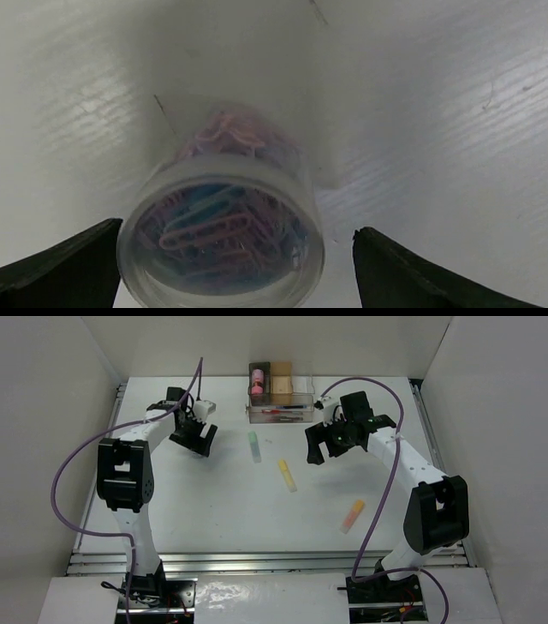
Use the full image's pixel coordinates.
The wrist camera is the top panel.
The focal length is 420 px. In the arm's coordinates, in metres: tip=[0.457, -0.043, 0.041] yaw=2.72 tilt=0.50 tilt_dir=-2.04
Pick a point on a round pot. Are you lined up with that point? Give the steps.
Round pot: pixel (221, 255)
Where the gripper would land: (237, 231)
Error right in the picture ≈ -0.005 m
Error up in the picture ≈ 0.001 m
Picture right, in the arm's axes = (cos(yaw), sin(yaw)) = (cos(2.72), sin(2.72)) = (-0.912, 0.409)
Picture up, in the arm's axes = (-sin(yaw), cos(yaw)) = (-0.409, -0.912)
Move = error right × picture right + error up × picture up = -0.005 × (-0.912, 0.409) + 0.001 × (-0.409, -0.912) = (0.004, -0.003) m
Target = tip + move = (0.457, -0.043) + (0.004, -0.003) = (0.461, -0.046) m
Length of the move = √(0.004² + (-0.003)²) = 0.005 m
Lined up (within 0.02 m)? 0.005 < 0.02, so yes
